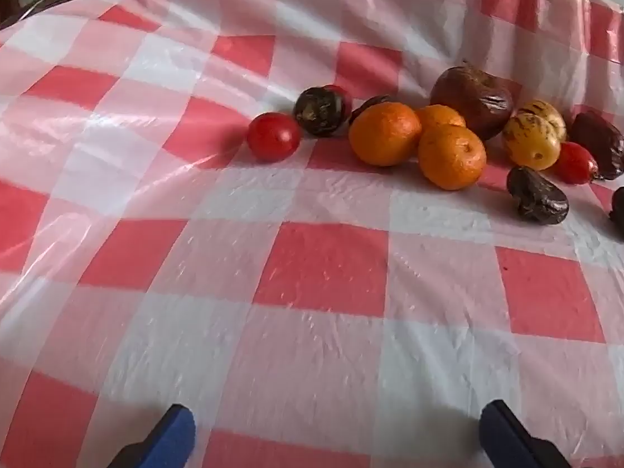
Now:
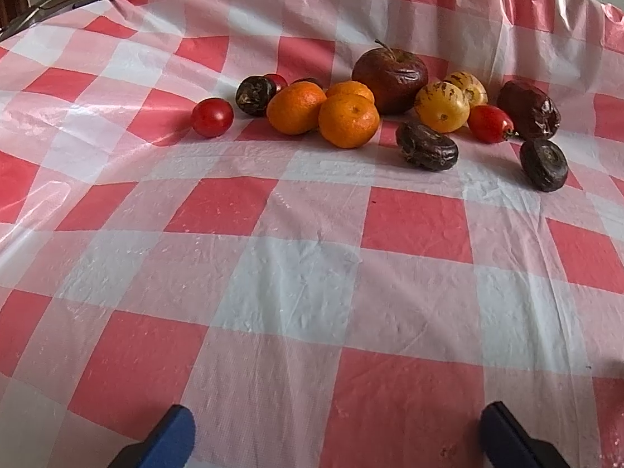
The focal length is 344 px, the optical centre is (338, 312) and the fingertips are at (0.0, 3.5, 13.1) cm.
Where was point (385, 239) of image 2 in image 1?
[530, 319]
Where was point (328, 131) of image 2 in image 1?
[431, 169]
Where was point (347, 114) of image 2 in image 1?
[459, 153]
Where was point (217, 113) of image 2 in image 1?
[283, 133]
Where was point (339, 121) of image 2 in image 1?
[451, 160]
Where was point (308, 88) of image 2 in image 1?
[405, 114]
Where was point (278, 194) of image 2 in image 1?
[399, 255]
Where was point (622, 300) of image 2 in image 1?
out of view
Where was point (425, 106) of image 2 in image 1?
[519, 143]
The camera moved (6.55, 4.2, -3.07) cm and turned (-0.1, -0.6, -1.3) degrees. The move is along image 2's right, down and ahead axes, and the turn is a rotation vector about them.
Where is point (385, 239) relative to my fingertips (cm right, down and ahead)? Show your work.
Match in image 1: (530, 319)
Lens distortion: too large to triangulate
Depth ≈ 16.9 cm
Right of the camera = (x - centre x) × depth / focal length = (385 - 338) × 16.9 / 344 = 2.3 cm
Down from the camera = (y - centre y) × depth / focal length = (239 - 312) × 16.9 / 344 = -3.6 cm
From the fingertips = (right, down, depth) - fingertips = (2.3, -3.6, 16.9) - (0.0, 3.5, 13.1) = (2.3, -7.1, 3.8) cm
Between the fingers? no
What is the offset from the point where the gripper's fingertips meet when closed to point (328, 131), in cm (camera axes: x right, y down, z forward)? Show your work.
Match in image 1: (431, 169)
Lens distortion: too large to triangulate
Depth ≈ 21.0 cm
Right of the camera ≈ -0.7 cm
Down from the camera ≈ -12.3 cm
From the fingertips = (right, down, depth) - fingertips = (-0.7, -12.3, 21.0) - (0.0, 3.5, 13.1) = (-0.7, -15.8, 7.9) cm
Between the fingers? no
